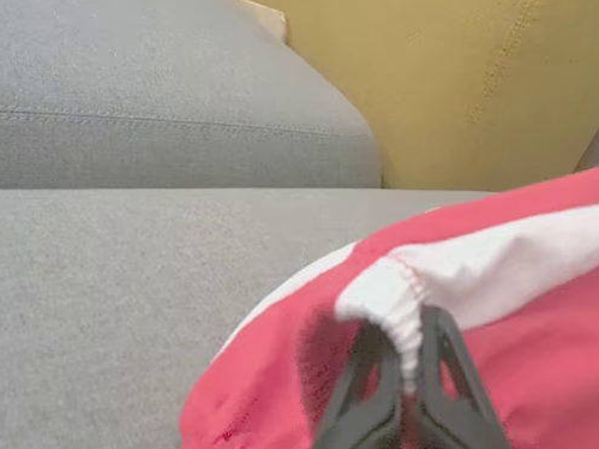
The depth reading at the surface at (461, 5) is 69.5 centimeters.
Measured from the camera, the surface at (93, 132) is 52.4 centimeters away.
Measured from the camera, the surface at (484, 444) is 6.9 centimeters away.
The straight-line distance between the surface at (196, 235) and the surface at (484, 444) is 27.2 centimeters.
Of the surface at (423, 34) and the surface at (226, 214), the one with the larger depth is the surface at (423, 34).
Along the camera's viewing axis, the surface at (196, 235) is 32.9 centimeters out.
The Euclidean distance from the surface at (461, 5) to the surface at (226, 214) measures 47.9 centimeters.
